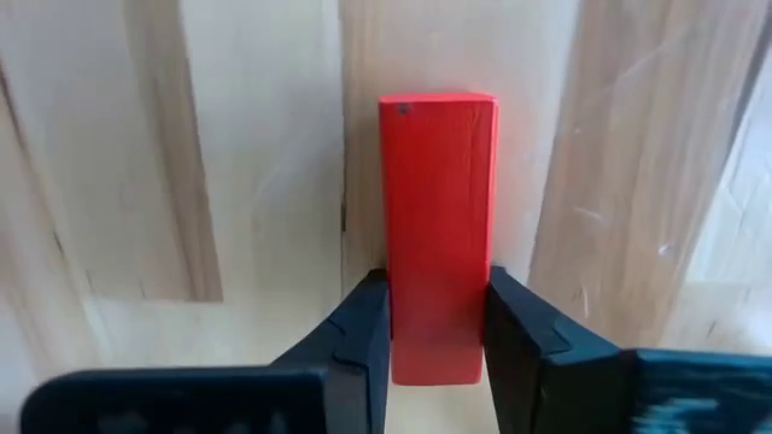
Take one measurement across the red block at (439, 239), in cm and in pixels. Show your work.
Physical size ≈ 2.2 cm
Opposite edges: (387, 239), (490, 239)
Apparent size = 490 - 387 = 103 px
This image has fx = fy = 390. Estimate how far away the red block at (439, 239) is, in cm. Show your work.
Distance = focal length · physical size / apparent size = 390 · 2.2 / 103 = 8.3 cm
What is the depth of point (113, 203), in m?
0.103
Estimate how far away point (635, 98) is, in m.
0.090
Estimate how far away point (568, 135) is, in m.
0.093
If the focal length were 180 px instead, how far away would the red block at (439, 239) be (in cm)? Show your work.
Distance = focal length · physical size / apparent size = 180 · 2.2 / 103 = 3.8 cm
